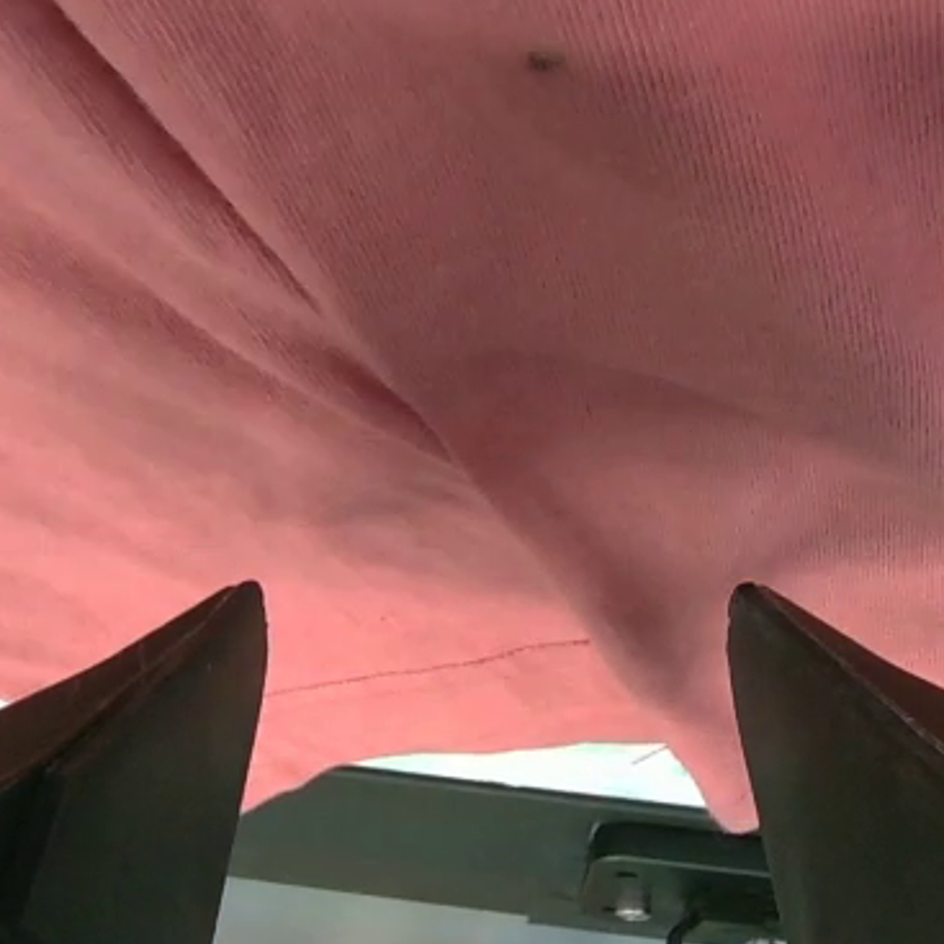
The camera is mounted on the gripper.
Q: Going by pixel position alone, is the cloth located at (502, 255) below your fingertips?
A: no
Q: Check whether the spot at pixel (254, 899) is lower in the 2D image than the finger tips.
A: yes
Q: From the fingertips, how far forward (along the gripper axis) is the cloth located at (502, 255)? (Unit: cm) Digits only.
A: 1.5
